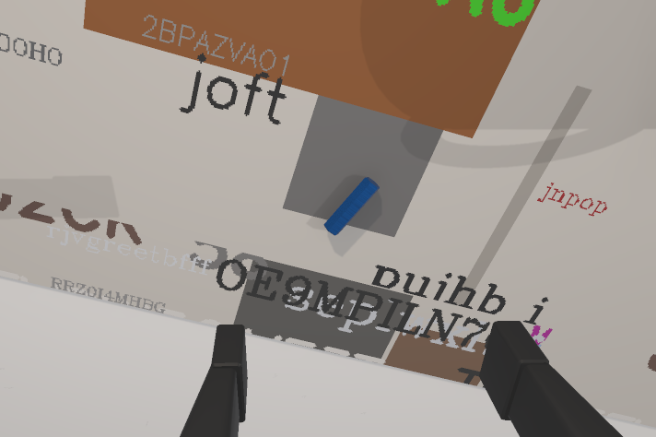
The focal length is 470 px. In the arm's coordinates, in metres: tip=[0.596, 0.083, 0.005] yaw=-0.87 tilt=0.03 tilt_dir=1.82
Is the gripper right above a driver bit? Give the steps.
Driver bit: pixel (351, 206)
Where the gripper would land: (330, 194)
Gap right in the image ≈ 0.009 m
Gap up in the image ≈ -0.002 m
Image right, in the arm's axes = (cos(yaw), sin(yaw)) = (cos(-0.87), sin(-0.87)) = (0.645, -0.764)
Image up, in the arm's axes = (-sin(yaw), cos(yaw)) = (0.764, 0.645)
Move = gap right · image right + gap up · image up = 0.009 · (0.645, -0.764) + (-0.002) · (0.764, 0.645) = (0.004, -0.008) m
New position = tip + move = (0.596, 0.083) + (0.004, -0.008) = (0.600, 0.075) m
Length of the move = √(0.004² + (-0.008)²) = 0.009 m
Lined up (within 0.02 m)? 0.009 < 0.02, so yes
